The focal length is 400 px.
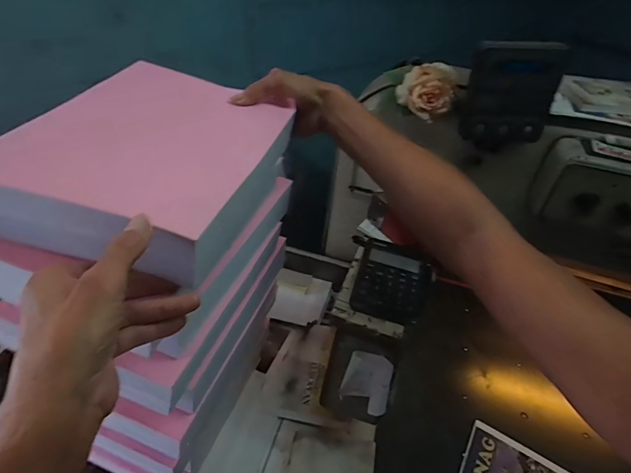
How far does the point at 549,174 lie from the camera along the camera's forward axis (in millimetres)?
646

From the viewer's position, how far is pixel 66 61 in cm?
99.3

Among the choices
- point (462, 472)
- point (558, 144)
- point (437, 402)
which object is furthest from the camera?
point (437, 402)

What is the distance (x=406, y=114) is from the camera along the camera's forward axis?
0.69 metres

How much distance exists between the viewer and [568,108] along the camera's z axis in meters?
0.64

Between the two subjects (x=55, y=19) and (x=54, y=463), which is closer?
(x=54, y=463)

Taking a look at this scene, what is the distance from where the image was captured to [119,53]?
40.07 inches

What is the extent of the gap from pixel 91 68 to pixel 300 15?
2.050ft

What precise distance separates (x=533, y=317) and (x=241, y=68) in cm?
110.5

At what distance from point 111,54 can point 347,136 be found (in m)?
0.84

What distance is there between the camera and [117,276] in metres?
0.24

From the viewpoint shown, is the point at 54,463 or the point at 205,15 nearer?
the point at 54,463

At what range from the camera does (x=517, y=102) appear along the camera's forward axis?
60.0 cm

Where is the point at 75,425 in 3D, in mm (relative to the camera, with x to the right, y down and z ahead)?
(-128, 101, 215)

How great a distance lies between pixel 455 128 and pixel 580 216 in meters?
0.25

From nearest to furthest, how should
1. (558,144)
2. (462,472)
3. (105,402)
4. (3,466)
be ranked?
1. (3,466)
2. (105,402)
3. (558,144)
4. (462,472)

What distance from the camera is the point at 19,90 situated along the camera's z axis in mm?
987

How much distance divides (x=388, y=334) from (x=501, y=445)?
15.94 inches

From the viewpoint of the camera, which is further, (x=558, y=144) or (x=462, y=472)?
(x=462, y=472)

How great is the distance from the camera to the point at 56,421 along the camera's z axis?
0.666ft

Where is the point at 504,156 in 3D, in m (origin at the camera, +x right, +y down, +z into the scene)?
(0.325, -0.138, 0.683)

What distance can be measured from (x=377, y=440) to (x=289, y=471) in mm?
167

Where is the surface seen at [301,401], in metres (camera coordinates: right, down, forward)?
(-0.027, 0.320, 0.776)
